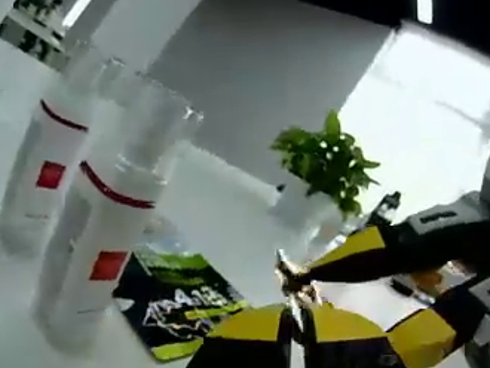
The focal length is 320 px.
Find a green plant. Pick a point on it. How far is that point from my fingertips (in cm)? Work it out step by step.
Where the fingertips would meet: at (284, 283), depth ~ 12.4 cm
Green plant: at (325, 158), depth ~ 99.6 cm
Ahead = object depth - fingertip depth = 99.6 - 12.4 = 87.2 cm
Right of the fingertips ~ 11.5 cm
Down from the fingertips ~ -6.3 cm
Distance = sqrt(ahead**2 + right**2 + down**2) = sqrt(87.2**2 + 11.5**2 + (-6.3)**2) = 88.2 cm
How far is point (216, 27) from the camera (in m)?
3.356
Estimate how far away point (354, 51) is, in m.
2.704
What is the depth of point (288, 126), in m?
2.703
